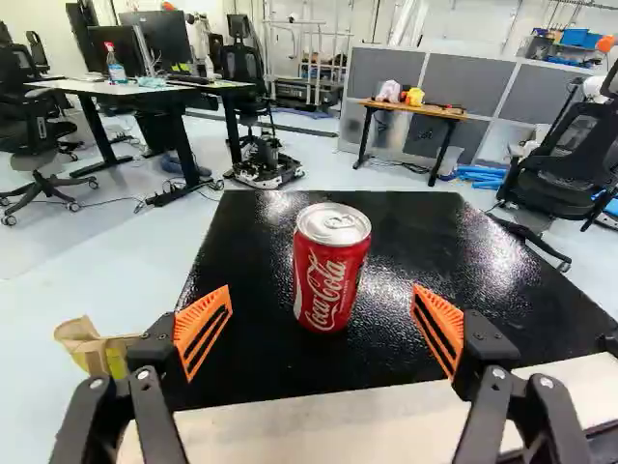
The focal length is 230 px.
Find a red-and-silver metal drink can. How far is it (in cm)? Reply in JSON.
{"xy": [330, 269], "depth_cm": 16.5}
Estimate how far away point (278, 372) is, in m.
0.186
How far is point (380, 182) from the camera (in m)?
2.518
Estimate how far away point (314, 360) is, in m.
0.196
